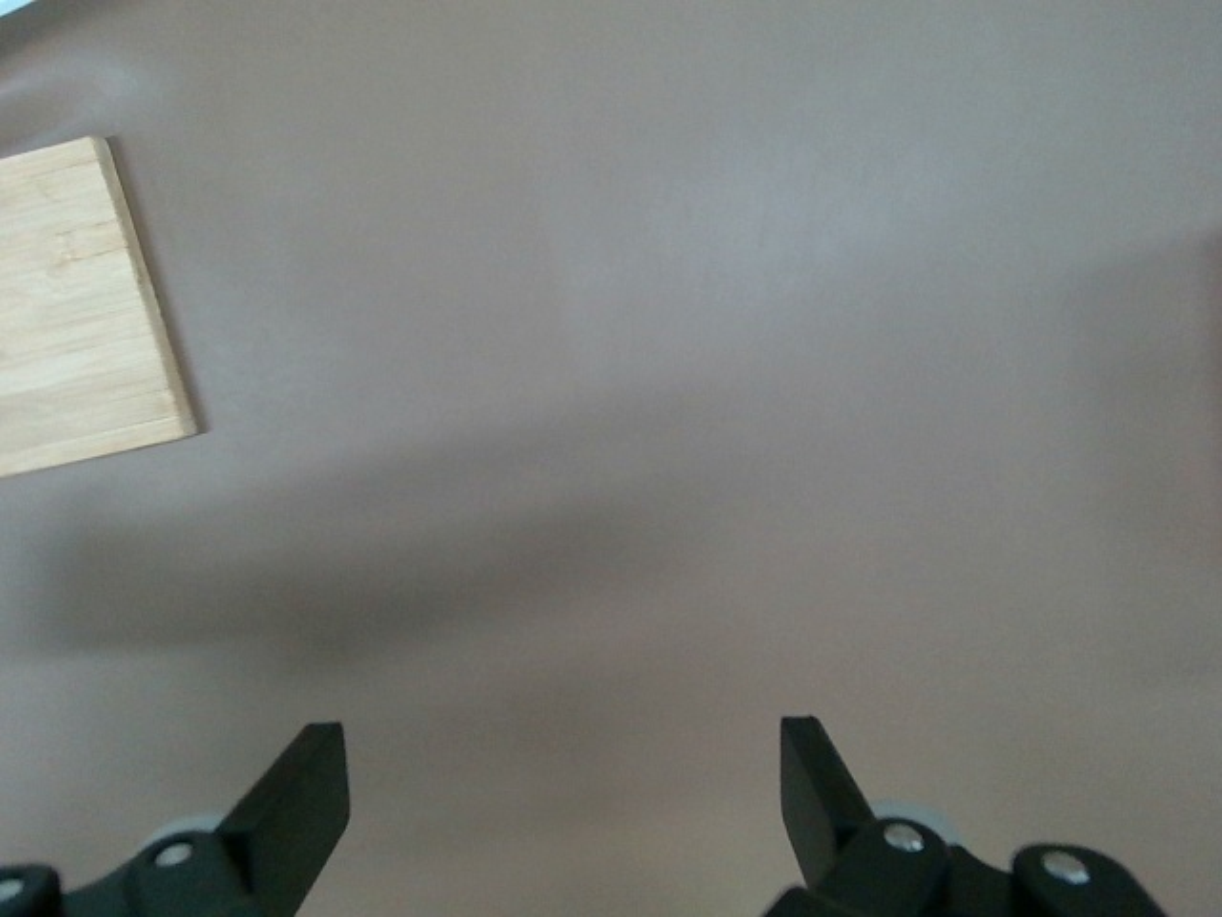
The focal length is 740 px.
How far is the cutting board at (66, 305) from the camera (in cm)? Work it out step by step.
True size ≈ 24.0 cm
Edges: (33, 151), (99, 456)
Size in pixels = √((99 - 33)² + (456 - 151)²) = 312 px
Depth = focal length · true size / size in pixels = 740 · 24.0 / 312 = 56.9 cm
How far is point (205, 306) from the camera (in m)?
0.591
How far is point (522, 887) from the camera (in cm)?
66.9
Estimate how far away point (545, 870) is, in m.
0.663
